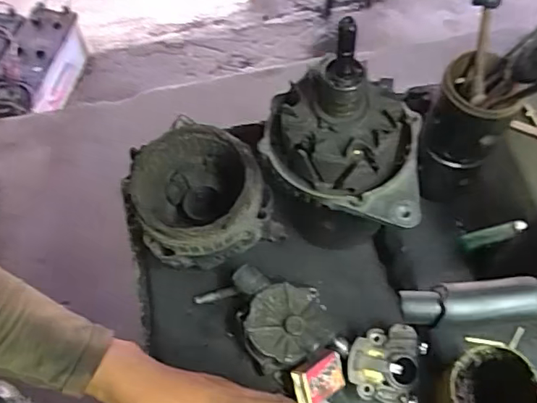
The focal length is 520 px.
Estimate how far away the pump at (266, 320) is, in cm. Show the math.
Edge pixels: (235, 270), (315, 353)
Physical size ≈ 12.1 cm
Size in the image = √((315 - 235)² + (353 - 270)²) = 115 px
Distance from the camera = focal length × physical size / size in the image = 520 × 12.1 / 115 = 54.7 cm
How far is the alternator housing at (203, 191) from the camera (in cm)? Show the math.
Edge pixels: (177, 117), (235, 255)
Physical size ≈ 16.4 cm
Size in the image = √((235 - 177)² + (255 - 117)²) = 150 px
Distance from the camera = focal length × physical size / size in the image = 520 × 16.4 / 150 = 56.9 cm
